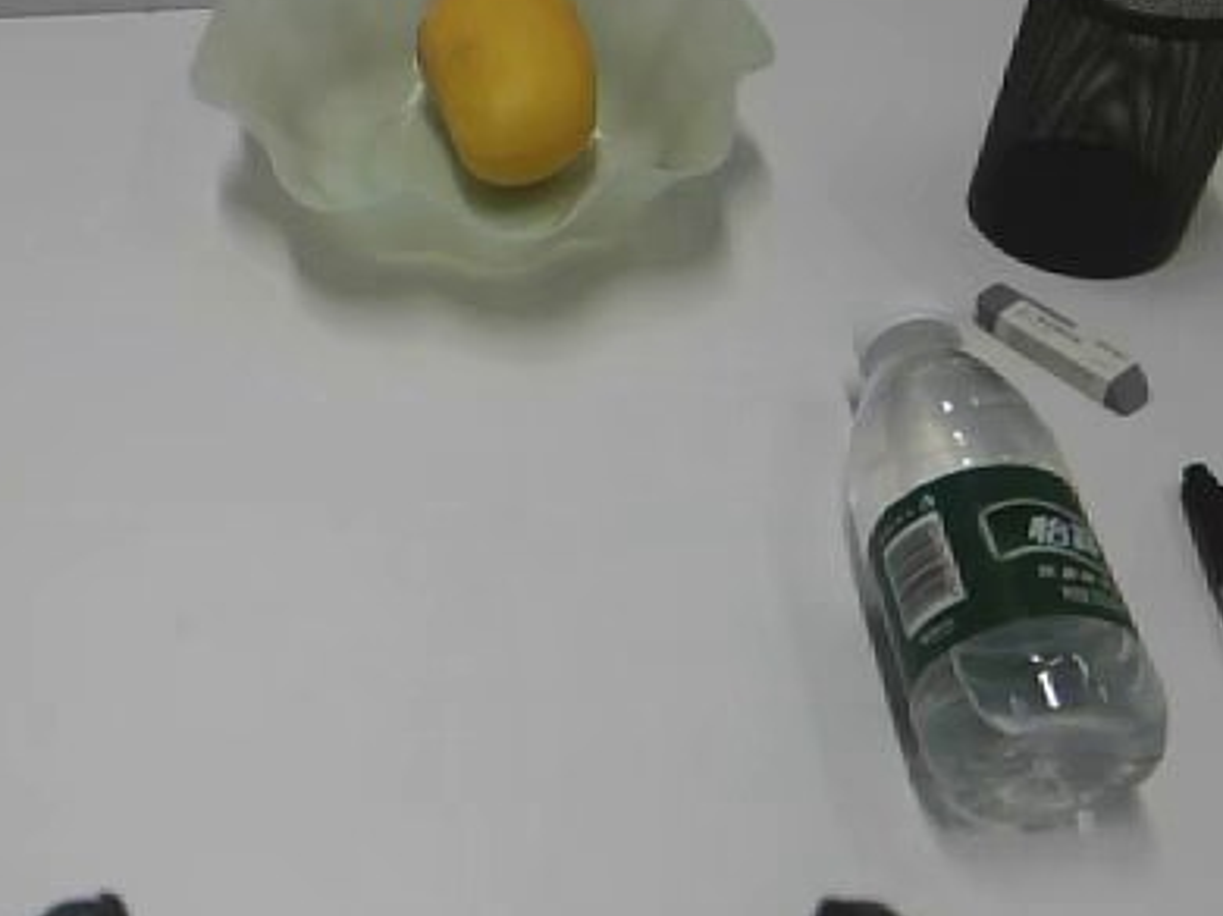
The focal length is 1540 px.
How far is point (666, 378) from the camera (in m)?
0.523
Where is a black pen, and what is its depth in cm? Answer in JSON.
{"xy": [1212, 509], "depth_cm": 46.9}
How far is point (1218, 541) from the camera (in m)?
0.462
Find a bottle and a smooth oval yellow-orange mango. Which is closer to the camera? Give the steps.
Bottle: at (1036, 697), depth ≈ 37.8 cm
Smooth oval yellow-orange mango: at (506, 54), depth ≈ 56.3 cm
Compare the depths: 37.8 < 56.3
Answer: bottle
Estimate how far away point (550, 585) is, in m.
0.461
